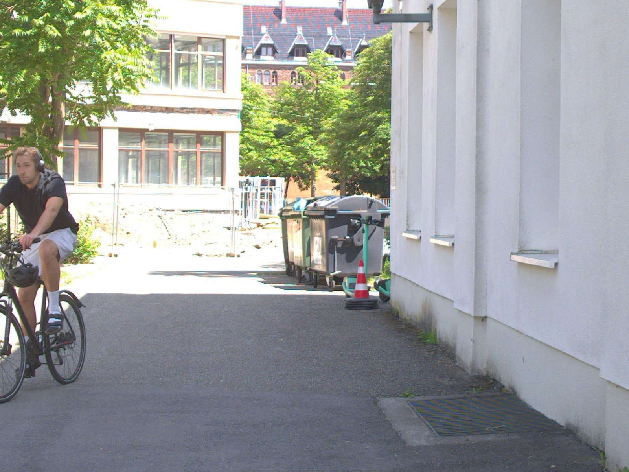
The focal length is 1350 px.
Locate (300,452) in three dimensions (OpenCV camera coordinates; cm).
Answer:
(-8, 125, 785)

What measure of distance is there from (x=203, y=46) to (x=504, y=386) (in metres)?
55.1

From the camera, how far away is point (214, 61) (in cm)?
5928

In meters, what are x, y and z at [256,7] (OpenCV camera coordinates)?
(-2.60, -10.12, 59.99)

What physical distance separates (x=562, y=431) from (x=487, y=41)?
11.6ft

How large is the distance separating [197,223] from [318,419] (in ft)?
127

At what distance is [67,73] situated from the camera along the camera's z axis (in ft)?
92.0

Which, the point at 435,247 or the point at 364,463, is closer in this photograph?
the point at 364,463

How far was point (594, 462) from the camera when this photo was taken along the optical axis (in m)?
7.37

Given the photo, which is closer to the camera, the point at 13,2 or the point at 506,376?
the point at 506,376

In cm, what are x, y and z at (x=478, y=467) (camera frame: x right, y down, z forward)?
(88, 124, 728)

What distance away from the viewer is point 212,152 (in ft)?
195

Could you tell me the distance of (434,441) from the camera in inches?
324

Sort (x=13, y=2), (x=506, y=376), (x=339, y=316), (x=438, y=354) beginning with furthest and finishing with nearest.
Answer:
(x=13, y=2) → (x=339, y=316) → (x=438, y=354) → (x=506, y=376)

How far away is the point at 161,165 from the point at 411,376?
189 ft

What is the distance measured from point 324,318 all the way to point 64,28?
1156cm

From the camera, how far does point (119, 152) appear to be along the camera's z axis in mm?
56902

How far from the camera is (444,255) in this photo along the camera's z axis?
13.4 m

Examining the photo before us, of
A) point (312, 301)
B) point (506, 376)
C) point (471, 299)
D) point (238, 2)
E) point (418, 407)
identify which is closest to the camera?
point (418, 407)

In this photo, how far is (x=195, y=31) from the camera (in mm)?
58590

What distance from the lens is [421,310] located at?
1499 centimetres

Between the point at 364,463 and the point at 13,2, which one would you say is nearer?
the point at 364,463

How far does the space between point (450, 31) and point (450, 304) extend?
8.68ft
